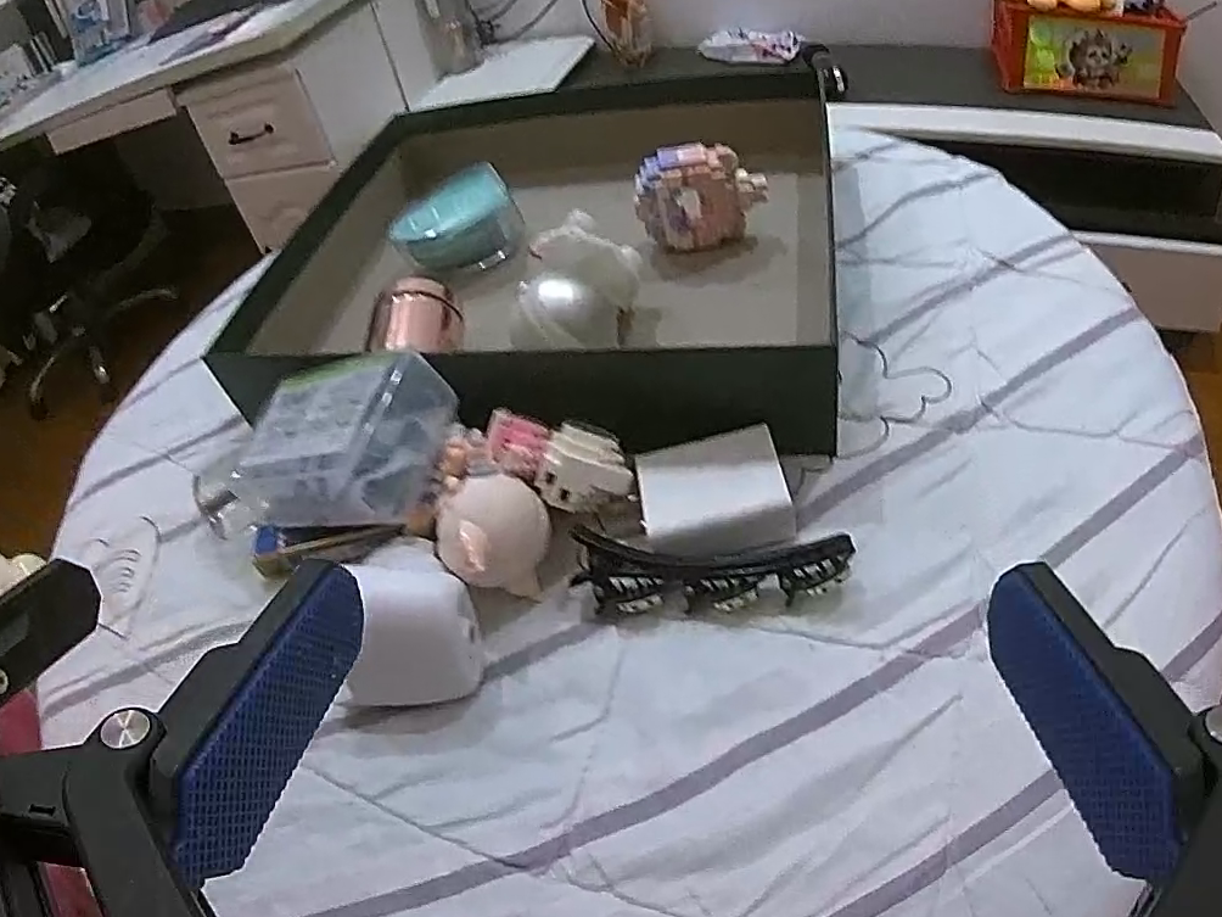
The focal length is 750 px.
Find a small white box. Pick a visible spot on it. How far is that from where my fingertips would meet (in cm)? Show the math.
Where the fingertips would meet: pixel (675, 564), depth ~ 12.9 cm
Small white box: pixel (715, 498), depth ~ 24.7 cm
Forward = object depth - fingertip depth = 24.7 - 12.9 = 11.8 cm
Right of the fingertips ~ 1.4 cm
Down from the fingertips ~ 1.0 cm
Total distance = sqrt(forward**2 + right**2 + down**2) = sqrt(11.8**2 + 1.4**2 + 1.0**2) = 11.9 cm
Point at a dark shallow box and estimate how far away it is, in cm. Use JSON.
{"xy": [559, 157], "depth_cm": 46.1}
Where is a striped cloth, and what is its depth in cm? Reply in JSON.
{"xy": [768, 855], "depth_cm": 17.3}
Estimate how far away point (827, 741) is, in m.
0.196
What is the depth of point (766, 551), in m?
0.235
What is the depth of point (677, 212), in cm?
36.5
